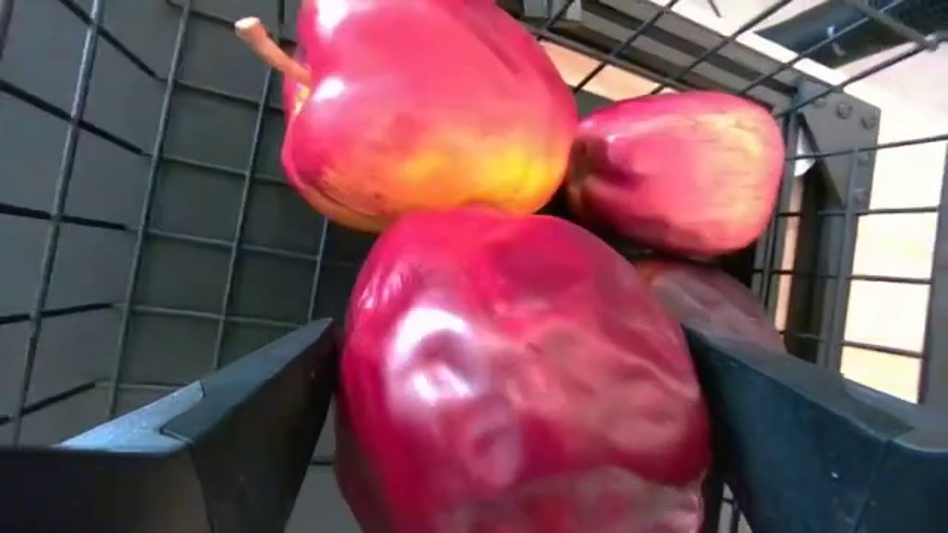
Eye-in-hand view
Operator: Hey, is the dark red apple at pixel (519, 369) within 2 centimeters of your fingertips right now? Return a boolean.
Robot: false
